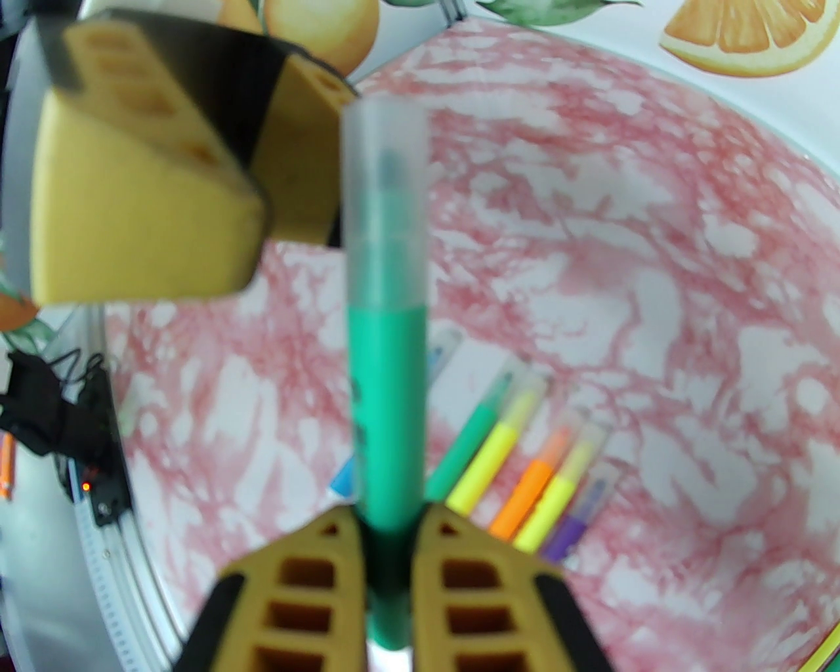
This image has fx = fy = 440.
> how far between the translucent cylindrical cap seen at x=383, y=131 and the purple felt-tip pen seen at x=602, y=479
Somewhere around 22.2 cm.
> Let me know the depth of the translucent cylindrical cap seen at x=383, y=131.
I'd say 6.6 cm.
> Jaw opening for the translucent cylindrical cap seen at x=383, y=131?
I'd estimate 1.4 cm.
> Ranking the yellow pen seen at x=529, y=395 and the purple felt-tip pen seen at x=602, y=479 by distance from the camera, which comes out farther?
The yellow pen is the more distant one.
